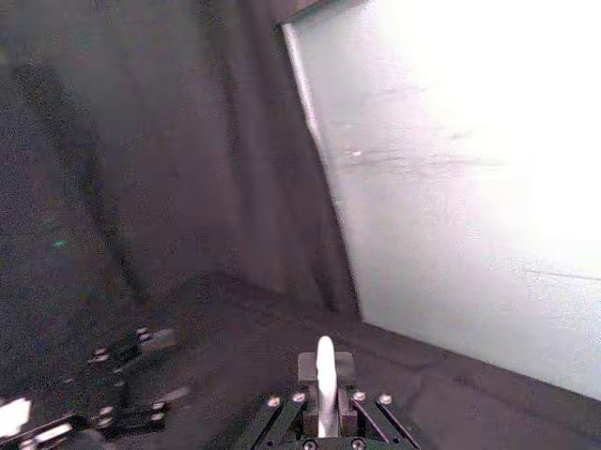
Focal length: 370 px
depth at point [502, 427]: 13.1 in
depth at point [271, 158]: 33.0 in
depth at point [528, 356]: 28.0 in
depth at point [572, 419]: 12.6 in
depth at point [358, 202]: 33.8 in
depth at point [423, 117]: 26.1 in
